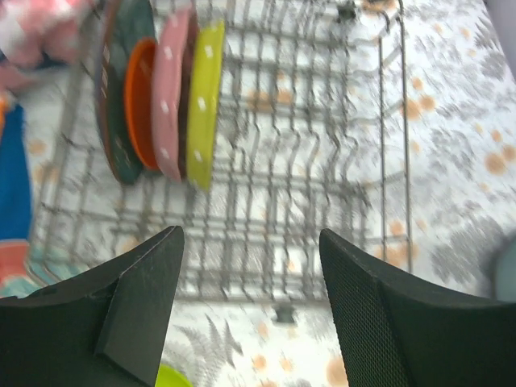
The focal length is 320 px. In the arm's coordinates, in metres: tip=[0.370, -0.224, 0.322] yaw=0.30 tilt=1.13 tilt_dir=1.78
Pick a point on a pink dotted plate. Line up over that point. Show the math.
Pink dotted plate: pixel (174, 52)
Where the gripper would land: (208, 261)
Gap right in the picture ~ -0.049 m
Gap up in the picture ~ 0.169 m
Picture right, in the arm's axes = (cos(yaw), sin(yaw)) = (cos(0.30), sin(0.30)) = (0.955, 0.296)
Picture up, in the arm's axes = (-sin(yaw), cos(yaw)) = (-0.296, 0.955)
Move = gap right * picture right + gap up * picture up = -0.049 * (0.955, 0.296) + 0.169 * (-0.296, 0.955) = (-0.097, 0.147) m
Target = tip + move = (0.370, -0.224) + (-0.097, 0.147) = (0.273, -0.077) m
Distance to move = sqrt((-0.097)**2 + 0.147**2) = 0.176 m
Lined up already (within 0.02 m)? 0.176 >= 0.02, so no
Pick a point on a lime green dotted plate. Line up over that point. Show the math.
Lime green dotted plate: pixel (203, 104)
Where the gripper would land: (208, 261)
Gap right in the picture ~ -0.022 m
Gap up in the picture ~ 0.128 m
Picture right, in the arm's axes = (cos(yaw), sin(yaw)) = (cos(0.30), sin(0.30)) = (0.955, 0.296)
Picture up, in the arm's axes = (-sin(yaw), cos(yaw)) = (-0.296, 0.955)
Move = gap right * picture right + gap up * picture up = -0.022 * (0.955, 0.296) + 0.128 * (-0.296, 0.955) = (-0.059, 0.116) m
Target = tip + move = (0.370, -0.224) + (-0.059, 0.116) = (0.311, -0.108) m
Distance to move = sqrt((-0.059)**2 + 0.116**2) = 0.130 m
Lined up already (within 0.02 m)? 0.130 >= 0.02, so no
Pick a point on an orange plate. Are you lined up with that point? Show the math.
Orange plate: pixel (139, 76)
Where the gripper would land: (208, 261)
Gap right in the picture ~ -0.088 m
Gap up in the picture ~ 0.180 m
Picture right, in the arm's axes = (cos(yaw), sin(yaw)) = (cos(0.30), sin(0.30)) = (0.955, 0.296)
Picture up, in the arm's axes = (-sin(yaw), cos(yaw)) = (-0.296, 0.955)
Move = gap right * picture right + gap up * picture up = -0.088 * (0.955, 0.296) + 0.180 * (-0.296, 0.955) = (-0.137, 0.146) m
Target = tip + move = (0.370, -0.224) + (-0.137, 0.146) = (0.233, -0.078) m
Distance to move = sqrt((-0.137)**2 + 0.146**2) = 0.200 m
Lined up (within 0.02 m)? 0.200 >= 0.02, so no
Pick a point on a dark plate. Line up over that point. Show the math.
Dark plate: pixel (130, 20)
Where the gripper would land: (208, 261)
Gap right in the picture ~ -0.098 m
Gap up in the picture ~ 0.225 m
Picture right, in the arm's axes = (cos(yaw), sin(yaw)) = (cos(0.30), sin(0.30)) = (0.955, 0.296)
Picture up, in the arm's axes = (-sin(yaw), cos(yaw)) = (-0.296, 0.955)
Move = gap right * picture right + gap up * picture up = -0.098 * (0.955, 0.296) + 0.225 * (-0.296, 0.955) = (-0.160, 0.186) m
Target = tip + move = (0.370, -0.224) + (-0.160, 0.186) = (0.210, -0.038) m
Distance to move = sqrt((-0.160)**2 + 0.186**2) = 0.245 m
Lined up already (within 0.02 m)? 0.245 >= 0.02, so no
